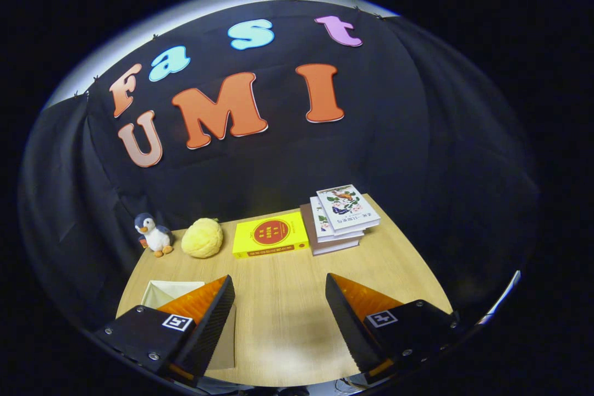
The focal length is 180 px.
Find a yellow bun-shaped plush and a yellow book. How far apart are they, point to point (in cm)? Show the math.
Yellow bun-shaped plush: at (202, 241), depth ~ 58.8 cm
Yellow book: at (270, 235), depth ~ 62.2 cm
Offset in the image plane ~ 24.2 cm
Depth offset = 62.2 - 58.8 = 3.4 cm
Distance = sqrt(offset in the image plane**2 + depth offset**2) = sqrt(24.2**2 + 3.4**2) = 24.4 cm
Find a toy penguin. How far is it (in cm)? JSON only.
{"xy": [155, 232], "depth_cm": 64.7}
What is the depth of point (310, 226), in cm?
63.2
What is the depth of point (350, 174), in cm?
76.2
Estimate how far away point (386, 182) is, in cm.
77.1
